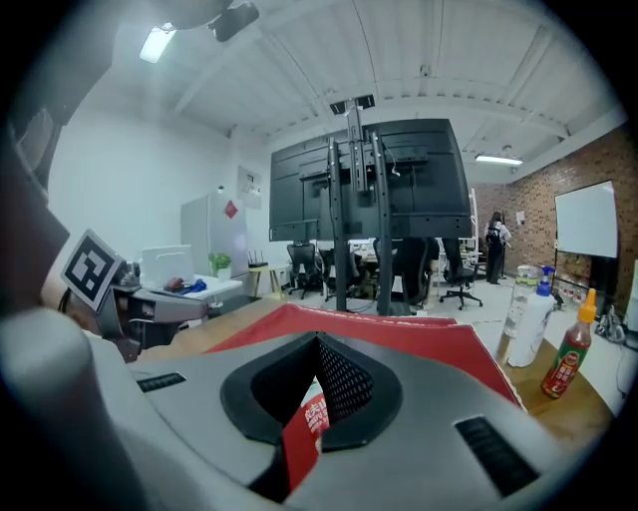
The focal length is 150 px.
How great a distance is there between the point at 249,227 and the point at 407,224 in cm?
216.0

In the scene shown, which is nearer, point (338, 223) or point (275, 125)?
point (338, 223)

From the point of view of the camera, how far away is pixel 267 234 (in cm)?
257.1

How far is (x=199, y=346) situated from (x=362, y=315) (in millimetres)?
510

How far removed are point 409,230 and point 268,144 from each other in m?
2.90

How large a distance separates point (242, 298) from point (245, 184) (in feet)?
5.62

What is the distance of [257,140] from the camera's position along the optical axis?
2.24m

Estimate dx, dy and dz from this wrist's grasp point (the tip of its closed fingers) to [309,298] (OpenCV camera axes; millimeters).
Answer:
(-142, 769, 2678)

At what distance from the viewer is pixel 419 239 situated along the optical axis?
1247 mm

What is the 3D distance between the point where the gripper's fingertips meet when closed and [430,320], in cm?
47.2

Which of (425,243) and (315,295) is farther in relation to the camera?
(315,295)

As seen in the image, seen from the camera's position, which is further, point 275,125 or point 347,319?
point 275,125

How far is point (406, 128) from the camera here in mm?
637

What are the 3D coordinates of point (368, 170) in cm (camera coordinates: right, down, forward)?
(25.6, -42.9, 67.4)

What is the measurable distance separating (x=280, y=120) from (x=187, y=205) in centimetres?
198.1

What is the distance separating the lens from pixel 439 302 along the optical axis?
78.36 inches

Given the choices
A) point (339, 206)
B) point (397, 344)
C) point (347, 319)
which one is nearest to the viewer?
point (397, 344)

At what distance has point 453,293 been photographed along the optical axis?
2039mm

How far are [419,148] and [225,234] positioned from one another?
67.26 inches

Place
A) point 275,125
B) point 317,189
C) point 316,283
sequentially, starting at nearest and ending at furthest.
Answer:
1. point 317,189
2. point 275,125
3. point 316,283

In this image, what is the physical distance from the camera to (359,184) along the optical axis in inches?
26.99

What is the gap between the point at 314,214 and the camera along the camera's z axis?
0.90m

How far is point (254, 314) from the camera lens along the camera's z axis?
539 millimetres

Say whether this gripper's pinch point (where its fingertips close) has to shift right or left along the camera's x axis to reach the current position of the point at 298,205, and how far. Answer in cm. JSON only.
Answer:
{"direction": "left", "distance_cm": 11.6}

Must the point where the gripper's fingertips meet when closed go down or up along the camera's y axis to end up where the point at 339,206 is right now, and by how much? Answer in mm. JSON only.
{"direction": "up", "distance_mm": 291}

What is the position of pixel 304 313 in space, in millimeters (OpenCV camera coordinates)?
(-47, 214, 530)

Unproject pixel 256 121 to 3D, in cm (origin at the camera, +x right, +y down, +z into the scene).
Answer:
(-99.5, -220.6, 188.0)
